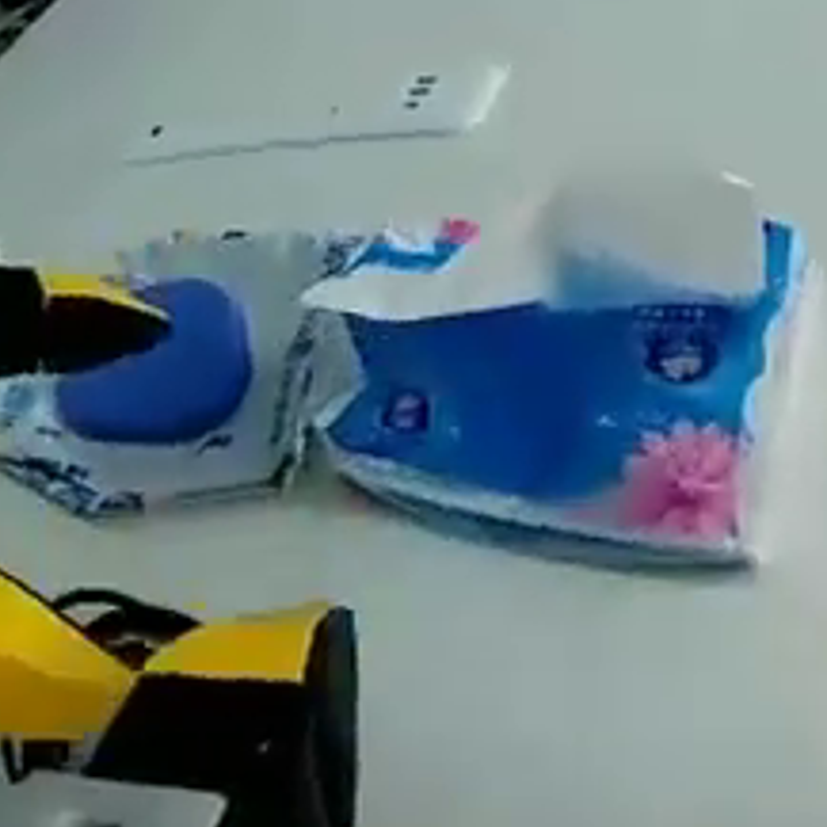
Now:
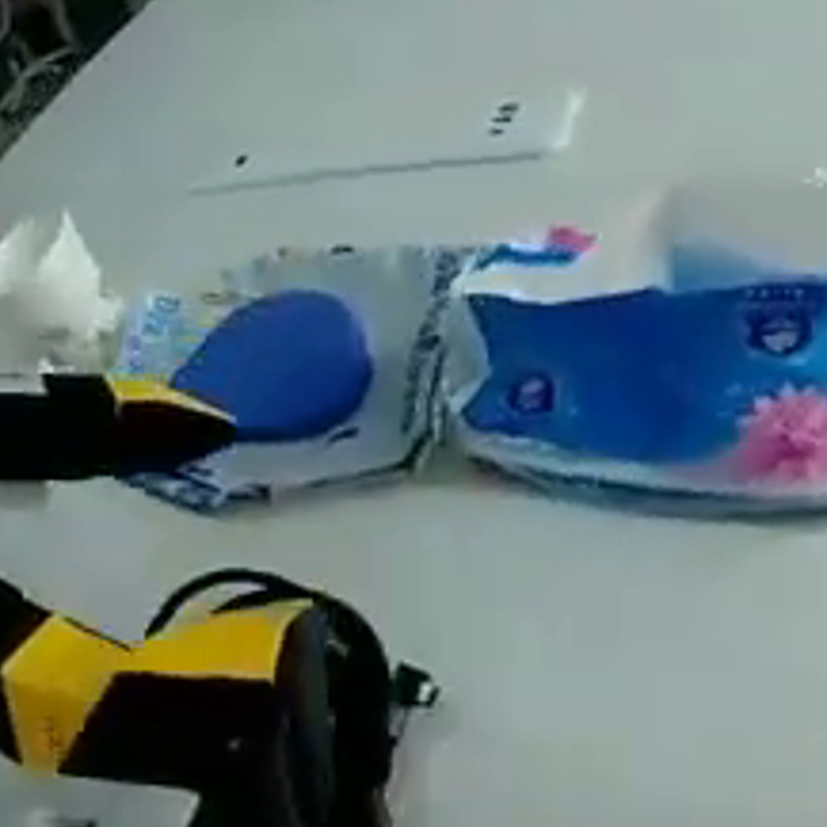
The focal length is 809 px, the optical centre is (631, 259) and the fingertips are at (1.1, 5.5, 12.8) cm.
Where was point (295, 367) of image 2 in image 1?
[177, 362]
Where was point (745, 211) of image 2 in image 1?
[643, 217]
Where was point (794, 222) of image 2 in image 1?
[698, 232]
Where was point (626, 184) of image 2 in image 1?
[521, 176]
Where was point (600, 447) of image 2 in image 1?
[475, 478]
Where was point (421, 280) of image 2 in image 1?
[309, 271]
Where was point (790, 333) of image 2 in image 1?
[692, 358]
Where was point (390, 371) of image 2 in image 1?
[267, 374]
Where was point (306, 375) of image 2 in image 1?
[187, 371]
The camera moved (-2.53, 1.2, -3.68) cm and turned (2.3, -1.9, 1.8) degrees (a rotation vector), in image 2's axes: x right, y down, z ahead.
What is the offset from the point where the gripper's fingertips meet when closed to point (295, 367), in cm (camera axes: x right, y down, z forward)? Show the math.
In image 1: (177, 362)
Lens distortion: too large to triangulate
Depth: about 33.1 cm
Right of the camera: about -14.8 cm
Down from the camera: about 4.7 cm
Offset = (right, down, depth) - fingertips = (-14.8, 4.7, 33.1) - (1.1, 5.5, 12.8) = (-15.9, -0.8, 20.3) cm
Would closing now pinch that exact spot? no
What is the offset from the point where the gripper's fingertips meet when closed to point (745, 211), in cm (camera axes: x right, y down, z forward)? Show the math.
In image 1: (643, 217)
Lens distortion: small
Without the rotation = (643, 217) rotated by (-2.3, 1.9, -1.8) degrees = (669, 249)
Disparity in x = 669 - 745 = -76 px
Pixels from centre = 669 - 631 = 38 px
Depth = (focal length * move right - pixels from centre * move ahead) / disparity = (809 * (-2.53) - 38 * (-3.68)) / (-76) = (-2046.77 - (-139.84)) / (-76) = -1906.93 / (-76) = 25.1 cm
Right of the camera = (x - centre x) * depth / focal length = (745 - 631) * 25.1 / 809 = 3.5 cm
Down from the camera = (y - centre y) * depth / focal length = (211 - 259) * 25.1 / 809 = -1.5 cm
Offset = (right, down, depth) - fingertips = (3.5, -1.5, 25.1) - (1.1, 5.5, 12.8) = (2.4, -7.0, 12.3) cm
Would closing now pinch that exact spot? no
